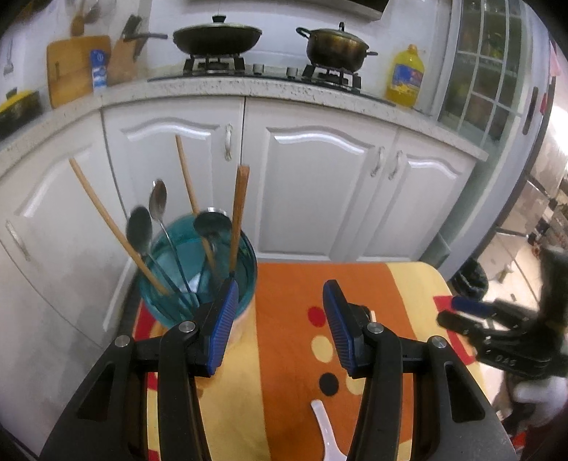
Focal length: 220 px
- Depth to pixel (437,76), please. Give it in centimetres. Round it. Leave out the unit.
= 79
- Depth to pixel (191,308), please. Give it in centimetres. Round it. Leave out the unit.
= 23
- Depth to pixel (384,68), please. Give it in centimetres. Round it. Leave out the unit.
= 85
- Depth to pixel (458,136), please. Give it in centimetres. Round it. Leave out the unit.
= 55
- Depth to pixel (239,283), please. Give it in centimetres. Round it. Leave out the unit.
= 22
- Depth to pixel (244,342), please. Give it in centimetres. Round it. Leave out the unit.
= 27
